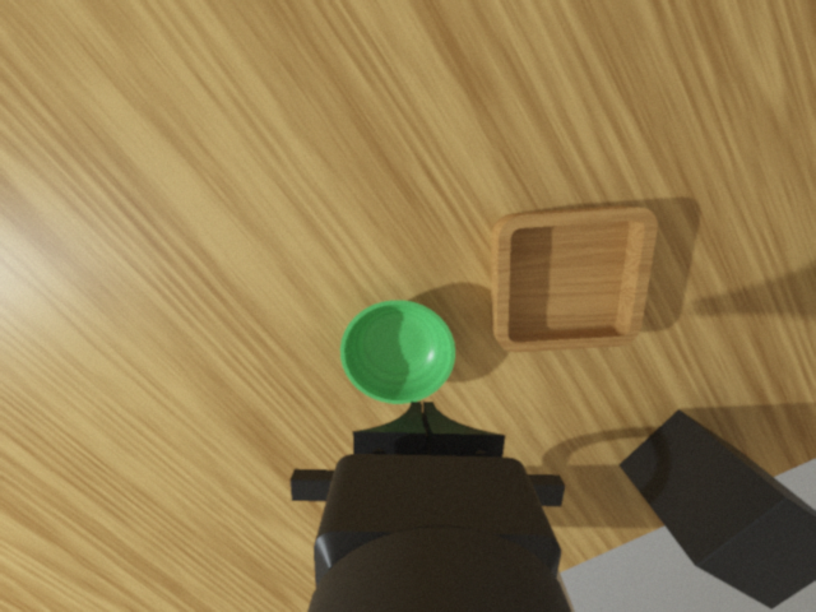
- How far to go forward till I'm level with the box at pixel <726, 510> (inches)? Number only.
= 1.0
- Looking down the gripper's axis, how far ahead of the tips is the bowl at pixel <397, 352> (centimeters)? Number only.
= 9.1
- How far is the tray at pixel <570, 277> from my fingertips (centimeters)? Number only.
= 14.6
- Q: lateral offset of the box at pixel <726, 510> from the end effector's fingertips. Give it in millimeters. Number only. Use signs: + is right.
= 193
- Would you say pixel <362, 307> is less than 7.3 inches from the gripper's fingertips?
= yes
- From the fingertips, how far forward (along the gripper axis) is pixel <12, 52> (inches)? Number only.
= 3.5
